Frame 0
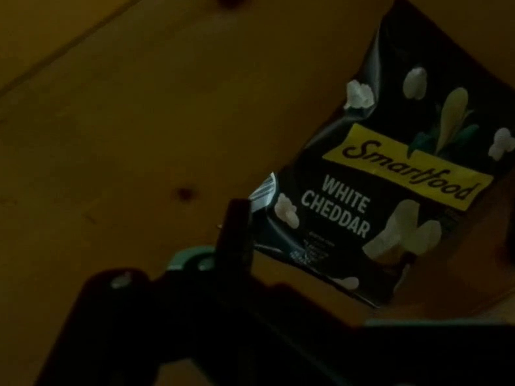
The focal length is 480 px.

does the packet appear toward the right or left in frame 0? Right.
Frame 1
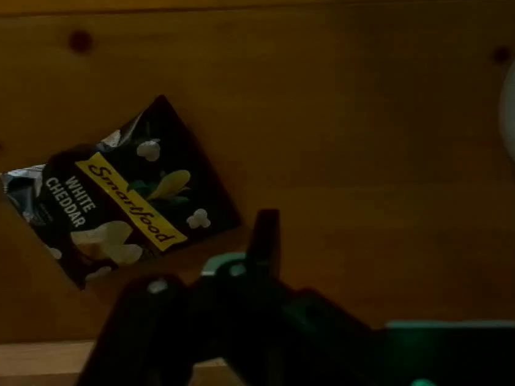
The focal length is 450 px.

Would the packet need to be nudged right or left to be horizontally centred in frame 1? Right.
